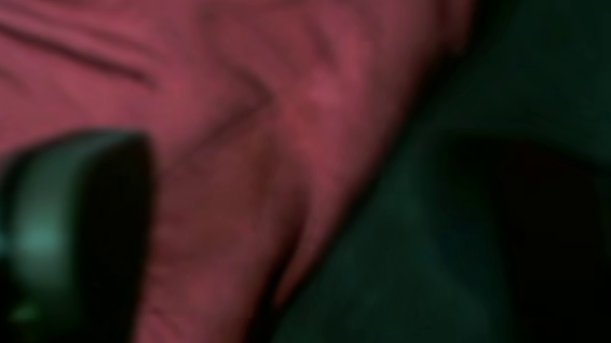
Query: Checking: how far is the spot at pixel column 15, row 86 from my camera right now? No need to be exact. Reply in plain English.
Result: The distance from the camera to the spot at pixel column 15, row 86 comes out to 0.30 metres.
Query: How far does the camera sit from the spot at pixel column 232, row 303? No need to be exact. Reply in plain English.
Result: The camera sees the spot at pixel column 232, row 303 at a depth of 0.21 metres.
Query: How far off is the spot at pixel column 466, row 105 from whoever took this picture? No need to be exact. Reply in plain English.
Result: The spot at pixel column 466, row 105 appears at a camera distance of 0.16 metres.
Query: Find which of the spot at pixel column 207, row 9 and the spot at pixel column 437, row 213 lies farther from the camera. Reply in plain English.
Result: Between the spot at pixel column 437, row 213 and the spot at pixel column 207, row 9, the one that lies farther from the camera is the spot at pixel column 207, row 9.
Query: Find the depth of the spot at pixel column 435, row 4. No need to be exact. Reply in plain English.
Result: The depth of the spot at pixel column 435, row 4 is 0.16 metres.
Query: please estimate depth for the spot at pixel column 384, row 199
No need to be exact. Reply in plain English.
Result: The camera sees the spot at pixel column 384, row 199 at a depth of 0.18 metres.
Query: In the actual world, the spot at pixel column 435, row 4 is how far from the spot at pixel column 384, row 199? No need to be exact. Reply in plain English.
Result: The Euclidean distance from the spot at pixel column 435, row 4 to the spot at pixel column 384, row 199 measures 0.06 metres.
